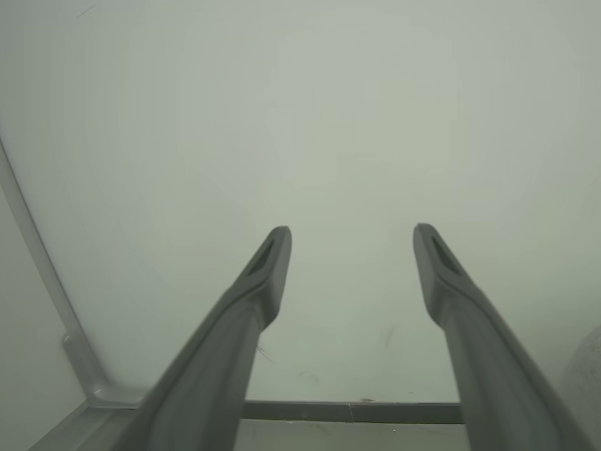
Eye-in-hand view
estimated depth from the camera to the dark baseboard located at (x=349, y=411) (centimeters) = 62.2
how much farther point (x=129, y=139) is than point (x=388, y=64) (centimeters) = 17.9
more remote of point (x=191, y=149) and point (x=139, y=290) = point (x=139, y=290)
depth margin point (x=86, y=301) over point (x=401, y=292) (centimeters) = 26.0
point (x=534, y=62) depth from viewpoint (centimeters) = 36.8
